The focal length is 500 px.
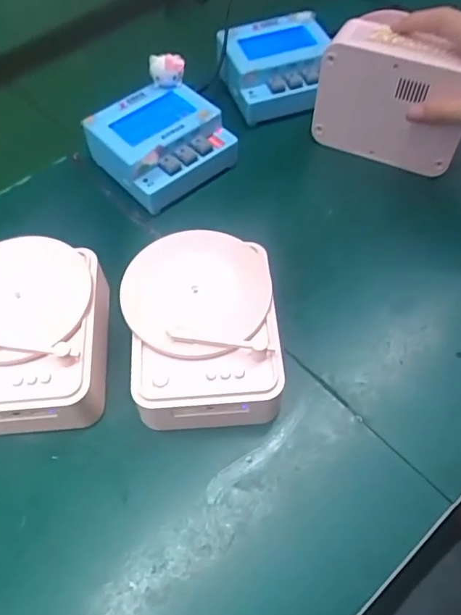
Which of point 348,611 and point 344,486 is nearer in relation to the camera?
point 348,611

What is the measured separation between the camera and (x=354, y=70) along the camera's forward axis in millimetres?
418

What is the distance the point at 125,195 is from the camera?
45.2 cm

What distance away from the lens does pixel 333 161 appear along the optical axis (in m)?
0.489

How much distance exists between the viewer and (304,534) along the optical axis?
327 mm

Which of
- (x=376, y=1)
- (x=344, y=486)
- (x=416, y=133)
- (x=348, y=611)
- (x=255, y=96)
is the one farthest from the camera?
(x=376, y=1)

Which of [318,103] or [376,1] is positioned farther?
[376,1]

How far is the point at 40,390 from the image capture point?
1.018 feet

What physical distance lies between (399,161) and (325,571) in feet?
1.133

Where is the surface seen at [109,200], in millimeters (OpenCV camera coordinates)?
(-111, -97, 455)

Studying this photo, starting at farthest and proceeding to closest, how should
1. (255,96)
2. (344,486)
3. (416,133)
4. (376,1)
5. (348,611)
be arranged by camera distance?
(376,1) → (255,96) → (416,133) → (344,486) → (348,611)

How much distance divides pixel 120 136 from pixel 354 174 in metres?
0.221

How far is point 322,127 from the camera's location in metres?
0.473

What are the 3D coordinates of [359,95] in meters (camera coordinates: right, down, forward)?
(0.109, -0.179, 0.434)

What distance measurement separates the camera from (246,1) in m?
0.742

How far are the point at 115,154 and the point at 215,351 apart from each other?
213 millimetres

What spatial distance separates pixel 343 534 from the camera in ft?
1.058

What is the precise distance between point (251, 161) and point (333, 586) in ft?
1.184

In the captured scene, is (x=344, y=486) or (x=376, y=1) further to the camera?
(x=376, y=1)

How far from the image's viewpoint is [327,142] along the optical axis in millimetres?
483

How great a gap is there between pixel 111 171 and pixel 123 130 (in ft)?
0.122

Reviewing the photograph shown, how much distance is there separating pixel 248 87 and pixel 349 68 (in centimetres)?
10.5

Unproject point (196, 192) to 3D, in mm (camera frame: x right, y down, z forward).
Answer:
(-32, -104, 458)
